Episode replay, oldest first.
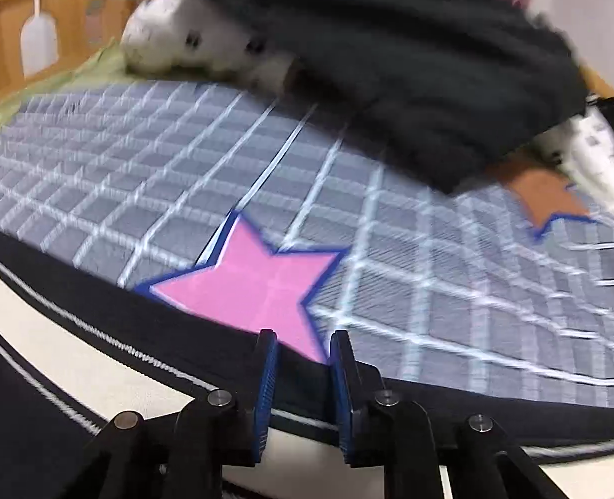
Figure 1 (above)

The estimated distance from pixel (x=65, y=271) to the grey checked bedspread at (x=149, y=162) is 14.0 cm.
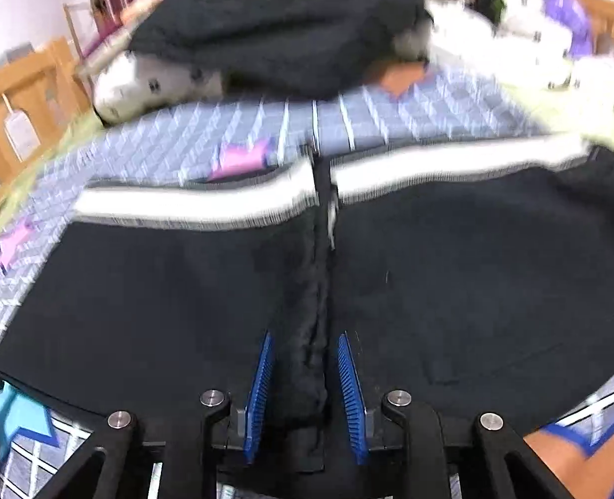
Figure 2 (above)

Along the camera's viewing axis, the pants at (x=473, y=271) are 17.6 cm out.
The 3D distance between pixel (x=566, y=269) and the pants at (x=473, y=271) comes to 7.4 cm.
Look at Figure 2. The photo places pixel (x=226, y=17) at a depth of 40.9 cm.
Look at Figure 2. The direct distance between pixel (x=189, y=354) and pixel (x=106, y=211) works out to 18.7 cm.
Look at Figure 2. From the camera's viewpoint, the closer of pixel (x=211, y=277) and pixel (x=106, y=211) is pixel (x=211, y=277).
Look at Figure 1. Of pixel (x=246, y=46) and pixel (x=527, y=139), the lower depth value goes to pixel (x=527, y=139).
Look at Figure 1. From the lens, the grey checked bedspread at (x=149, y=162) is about 24.0 cm away.
